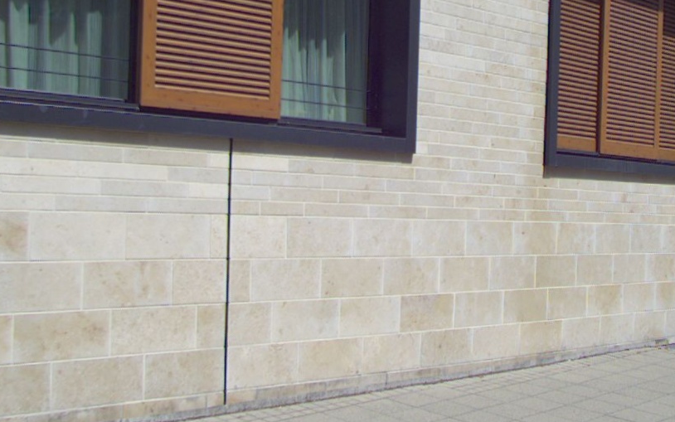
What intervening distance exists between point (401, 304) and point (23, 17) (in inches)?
123

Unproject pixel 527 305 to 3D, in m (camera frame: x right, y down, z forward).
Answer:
(1.58, 0.75, 6.76)

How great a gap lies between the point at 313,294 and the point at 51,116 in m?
2.02

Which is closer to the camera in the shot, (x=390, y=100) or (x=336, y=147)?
(x=336, y=147)

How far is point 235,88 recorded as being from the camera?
5.42m

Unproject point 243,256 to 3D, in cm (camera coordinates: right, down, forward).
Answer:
(-60, 28, 528)

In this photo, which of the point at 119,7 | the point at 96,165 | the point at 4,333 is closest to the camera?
the point at 4,333

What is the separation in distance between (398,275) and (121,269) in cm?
205

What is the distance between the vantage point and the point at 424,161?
611cm

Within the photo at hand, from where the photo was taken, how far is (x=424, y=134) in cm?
609

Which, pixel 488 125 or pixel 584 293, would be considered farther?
pixel 584 293

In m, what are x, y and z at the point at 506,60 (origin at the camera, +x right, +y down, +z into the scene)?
(1.35, -1.15, 6.51)

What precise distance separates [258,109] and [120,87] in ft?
2.94

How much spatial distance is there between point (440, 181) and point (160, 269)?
2281mm

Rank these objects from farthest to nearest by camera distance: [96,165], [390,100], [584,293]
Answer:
[584,293], [390,100], [96,165]

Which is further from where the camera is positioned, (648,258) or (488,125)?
(648,258)

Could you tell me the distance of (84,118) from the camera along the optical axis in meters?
4.66

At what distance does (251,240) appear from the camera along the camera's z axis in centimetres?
534

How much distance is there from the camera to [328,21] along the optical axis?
6291 mm

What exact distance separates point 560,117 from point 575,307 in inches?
63.6

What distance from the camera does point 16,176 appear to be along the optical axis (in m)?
4.53

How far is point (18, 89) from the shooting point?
4.78 m

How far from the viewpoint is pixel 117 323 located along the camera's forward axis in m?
4.80
